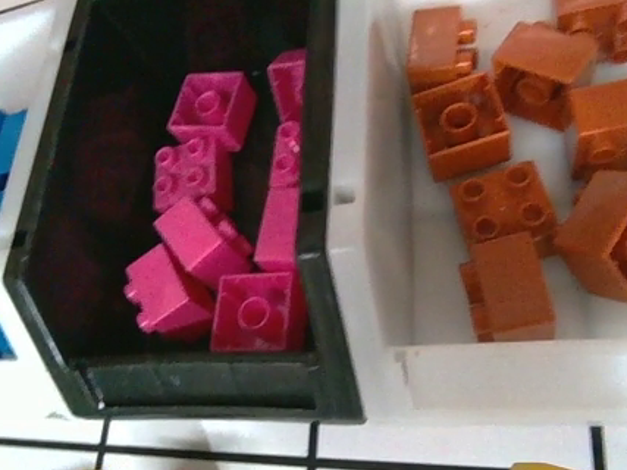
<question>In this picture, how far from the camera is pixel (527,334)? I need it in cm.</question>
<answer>18.2 centimeters</answer>
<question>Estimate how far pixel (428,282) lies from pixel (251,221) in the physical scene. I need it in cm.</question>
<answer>8.7 centimeters</answer>
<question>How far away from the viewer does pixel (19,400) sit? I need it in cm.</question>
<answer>22.6 centimeters</answer>
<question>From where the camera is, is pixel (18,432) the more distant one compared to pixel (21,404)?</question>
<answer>yep</answer>
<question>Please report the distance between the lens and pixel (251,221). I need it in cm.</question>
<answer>26.8 centimeters</answer>
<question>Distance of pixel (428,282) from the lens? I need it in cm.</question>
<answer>22.8 centimeters</answer>
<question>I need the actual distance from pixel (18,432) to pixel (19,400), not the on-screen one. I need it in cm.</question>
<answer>5.4 centimeters</answer>
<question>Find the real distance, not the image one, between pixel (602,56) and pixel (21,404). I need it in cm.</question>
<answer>27.3 centimeters</answer>
